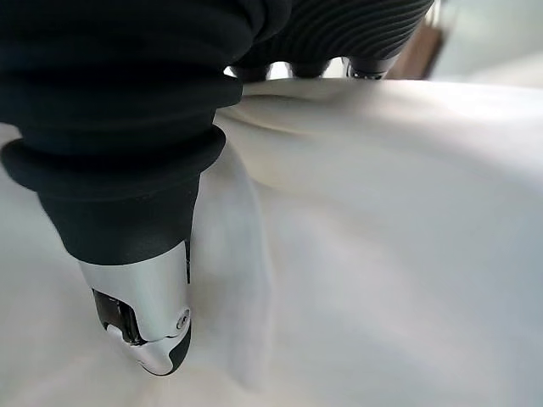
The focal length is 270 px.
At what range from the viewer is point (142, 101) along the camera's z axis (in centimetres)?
6.3

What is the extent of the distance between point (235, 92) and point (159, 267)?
2.53 inches

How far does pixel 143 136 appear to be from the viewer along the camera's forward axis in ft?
0.242

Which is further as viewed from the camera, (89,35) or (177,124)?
(177,124)

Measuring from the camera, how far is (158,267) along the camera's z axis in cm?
9.5

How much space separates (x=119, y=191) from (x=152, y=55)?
3.5cm

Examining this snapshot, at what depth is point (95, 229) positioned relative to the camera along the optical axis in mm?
83

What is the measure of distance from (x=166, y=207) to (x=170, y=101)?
0.108 feet

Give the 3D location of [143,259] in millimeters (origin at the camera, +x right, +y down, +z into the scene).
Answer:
(-41, 15, 92)

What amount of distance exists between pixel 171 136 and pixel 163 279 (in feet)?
0.169

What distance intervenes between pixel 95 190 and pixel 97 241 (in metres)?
0.022

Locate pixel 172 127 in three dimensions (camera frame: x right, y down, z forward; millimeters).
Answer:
(-26, -25, 76)

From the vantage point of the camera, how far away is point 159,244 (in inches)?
3.60

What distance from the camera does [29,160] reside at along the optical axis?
7.0 cm

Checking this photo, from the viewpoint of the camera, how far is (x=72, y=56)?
2.13 inches

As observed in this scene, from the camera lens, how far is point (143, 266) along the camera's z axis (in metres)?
0.093

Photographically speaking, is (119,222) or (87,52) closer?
(87,52)

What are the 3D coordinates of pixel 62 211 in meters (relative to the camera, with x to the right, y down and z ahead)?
(-0.061, -0.001, 0.081)

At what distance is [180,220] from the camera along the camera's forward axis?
0.092 meters

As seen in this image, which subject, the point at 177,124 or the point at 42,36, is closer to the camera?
the point at 42,36
